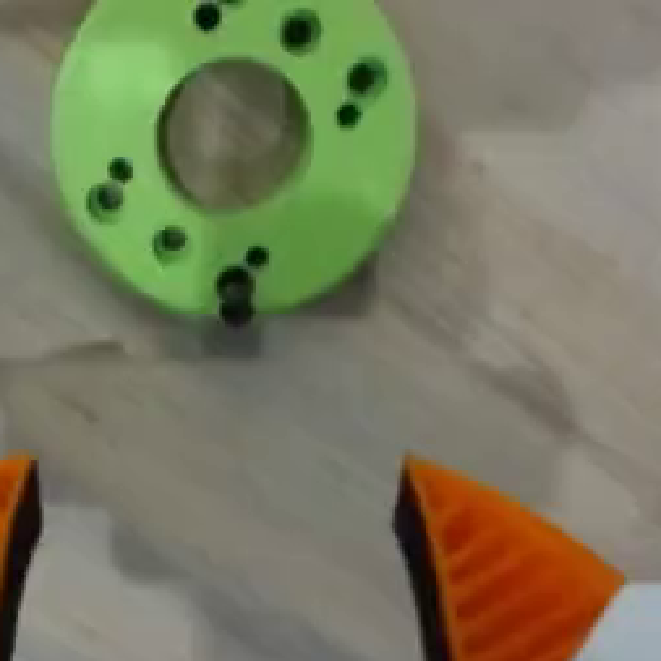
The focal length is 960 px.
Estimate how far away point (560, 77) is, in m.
0.240
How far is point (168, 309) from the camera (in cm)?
26.5
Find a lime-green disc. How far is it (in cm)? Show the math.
Pixel: (241, 262)
Endpoints: (56, 161), (411, 161)
Size in pixels = 411 - 56 = 355 px
True size ~ 8.6 cm
Depth = focal length * true size / size in pixels = 960 * 8.6 / 355 = 23.3 cm
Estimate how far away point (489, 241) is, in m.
0.257
